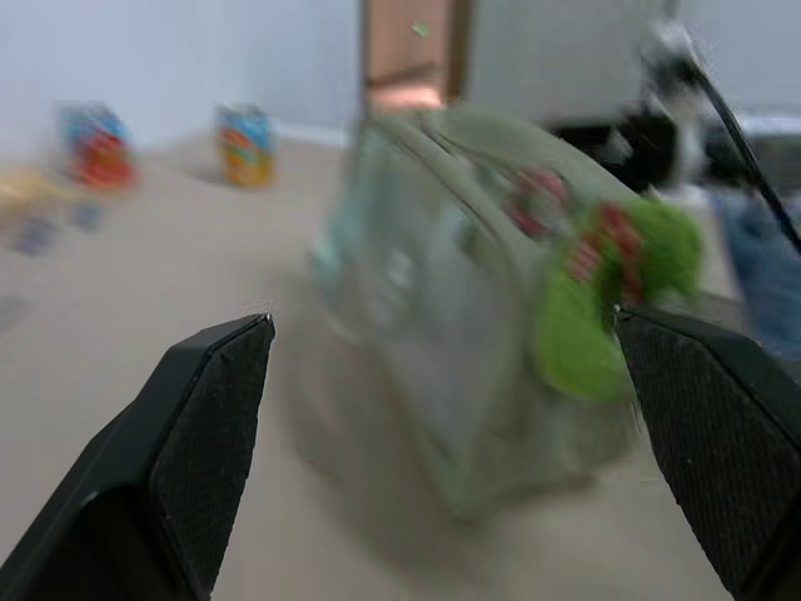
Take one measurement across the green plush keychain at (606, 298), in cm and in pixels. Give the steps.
True size ≈ 7.9 cm
Endpoints: (546, 380), (674, 207)
Apparent size = √((674 - 546)² + (380 - 207)²) = 215 px
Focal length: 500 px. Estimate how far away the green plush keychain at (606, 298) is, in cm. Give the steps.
Distance = focal length · true size / apparent size = 500 · 7.9 / 215 = 18.4 cm
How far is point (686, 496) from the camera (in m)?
0.08
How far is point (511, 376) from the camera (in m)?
0.18
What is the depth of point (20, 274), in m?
0.40
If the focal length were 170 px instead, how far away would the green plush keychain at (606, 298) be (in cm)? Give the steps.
Distance = focal length · true size / apparent size = 170 · 7.9 / 215 = 6.2 cm
